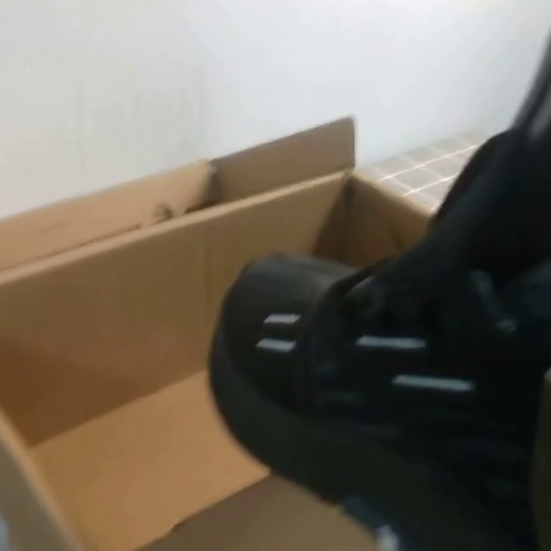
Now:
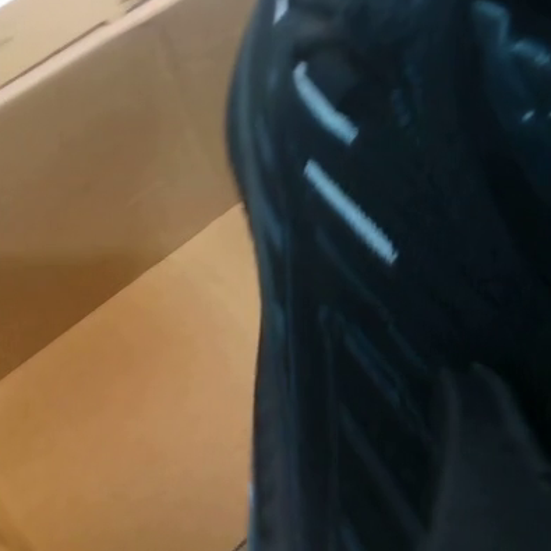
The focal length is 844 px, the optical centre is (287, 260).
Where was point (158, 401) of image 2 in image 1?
[138, 485]
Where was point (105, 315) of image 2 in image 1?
[106, 422]
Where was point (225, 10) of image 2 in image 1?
[248, 231]
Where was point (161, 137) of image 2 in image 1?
[185, 301]
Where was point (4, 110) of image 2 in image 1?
[103, 256]
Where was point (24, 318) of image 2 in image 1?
[55, 406]
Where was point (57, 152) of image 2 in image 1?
[122, 292]
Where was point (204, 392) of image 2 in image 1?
[173, 485]
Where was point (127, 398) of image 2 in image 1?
[115, 480]
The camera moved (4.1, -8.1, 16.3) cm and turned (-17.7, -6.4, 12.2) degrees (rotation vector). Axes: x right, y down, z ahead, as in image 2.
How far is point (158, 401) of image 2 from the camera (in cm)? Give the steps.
Same point in image 1: (138, 485)
Lens distortion: small
Without the rotation = (138, 485) rotated by (17.7, 6.4, -12.2) degrees = (259, 235)
Parallax in y = 235 - 401 = -166 px
Pixels from centre = 235 - 260 = -25 px
Depth = (focal length · move down - pixels from centre · move ahead) / parallax = (844 · (-8.1) - (-25) · 16.3) / (-166) = (-6836.4 - (-407.5)) / (-166) = -6428.9 / (-166) = 38.7 cm
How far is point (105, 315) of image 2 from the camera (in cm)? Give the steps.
Same point in image 1: (106, 422)
Lens distortion: small
Without the rotation = (106, 422) rotated by (17.7, 6.4, -12.2) degrees = (214, 184)
Parallax in y = 184 - 315 = -131 px
Pixels from centre = 184 - 260 = -76 px
Depth = (focal length · move down - pixels from centre · move ahead) / parallax = (844 · (-8.1) - (-76) · 16.3) / (-131) = (-6836.4 - (-1238.8)) / (-131) = -5597.6 / (-131) = 42.7 cm
